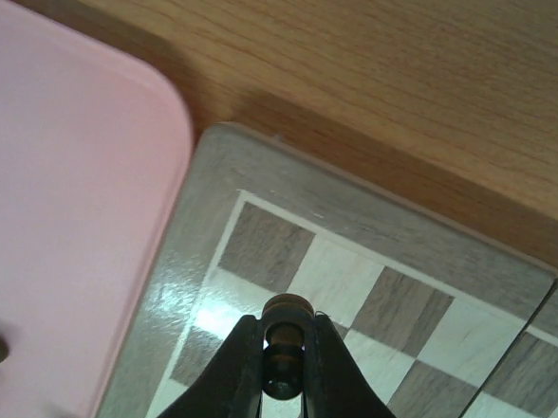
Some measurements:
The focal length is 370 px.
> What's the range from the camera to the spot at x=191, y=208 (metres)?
I'd say 0.148 m.
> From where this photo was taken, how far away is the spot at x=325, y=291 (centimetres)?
Estimated at 14.9 cm.
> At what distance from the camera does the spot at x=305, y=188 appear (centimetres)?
Depth: 14.0 cm.
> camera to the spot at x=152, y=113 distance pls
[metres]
The camera is 0.162 m from the spot at x=152, y=113.
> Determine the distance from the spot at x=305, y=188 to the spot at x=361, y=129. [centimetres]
Just about 3.9 cm.
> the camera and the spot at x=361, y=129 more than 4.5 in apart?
yes
